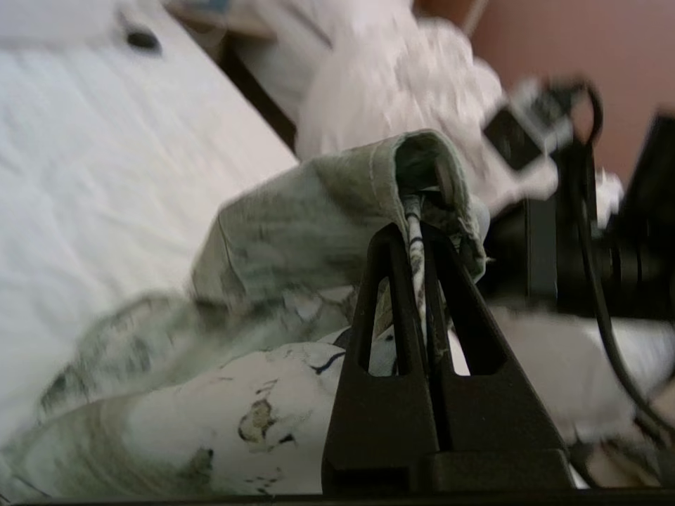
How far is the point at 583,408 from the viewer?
102.9 centimetres

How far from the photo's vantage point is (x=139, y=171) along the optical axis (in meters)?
0.638

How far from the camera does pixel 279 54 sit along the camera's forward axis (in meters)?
1.608

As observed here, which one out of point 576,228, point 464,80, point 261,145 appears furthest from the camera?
point 464,80

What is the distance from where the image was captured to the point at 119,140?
0.671 meters

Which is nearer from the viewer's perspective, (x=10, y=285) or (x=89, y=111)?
(x=10, y=285)

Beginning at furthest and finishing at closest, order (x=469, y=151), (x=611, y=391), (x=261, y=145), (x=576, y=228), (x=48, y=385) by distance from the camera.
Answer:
(x=469, y=151) → (x=611, y=391) → (x=261, y=145) → (x=48, y=385) → (x=576, y=228)

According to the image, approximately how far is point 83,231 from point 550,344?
3.188ft

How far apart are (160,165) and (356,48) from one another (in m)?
0.907

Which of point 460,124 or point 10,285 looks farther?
point 460,124

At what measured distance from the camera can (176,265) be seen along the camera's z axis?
1.790 ft

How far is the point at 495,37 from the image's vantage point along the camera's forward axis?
2428 mm

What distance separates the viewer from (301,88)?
154.5 cm

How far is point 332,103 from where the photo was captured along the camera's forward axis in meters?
1.307

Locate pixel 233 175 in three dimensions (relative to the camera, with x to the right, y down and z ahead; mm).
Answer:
(-162, -121, 726)

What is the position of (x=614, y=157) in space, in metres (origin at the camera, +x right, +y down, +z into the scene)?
(1.379, -0.479, 2.188)

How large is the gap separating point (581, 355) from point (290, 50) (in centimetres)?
130.1

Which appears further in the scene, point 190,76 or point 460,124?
point 460,124

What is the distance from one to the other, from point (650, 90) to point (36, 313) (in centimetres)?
247.7

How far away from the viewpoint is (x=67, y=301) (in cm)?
45.7

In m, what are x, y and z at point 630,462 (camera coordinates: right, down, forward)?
(0.989, 0.709, 1.458)

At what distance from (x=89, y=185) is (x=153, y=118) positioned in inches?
8.30

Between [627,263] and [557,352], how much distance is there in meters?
0.900
